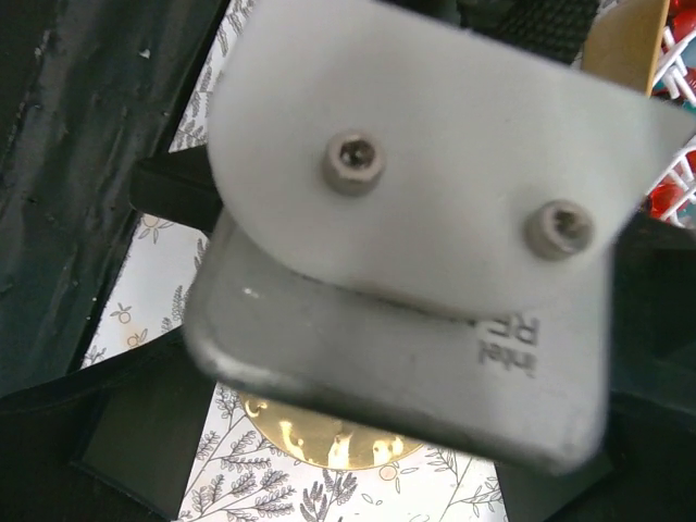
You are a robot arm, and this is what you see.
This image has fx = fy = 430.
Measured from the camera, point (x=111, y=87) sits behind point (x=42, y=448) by 13.4 centimetres.
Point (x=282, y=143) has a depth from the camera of 3.7 centimetres.
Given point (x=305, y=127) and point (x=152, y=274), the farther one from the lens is point (x=152, y=274).
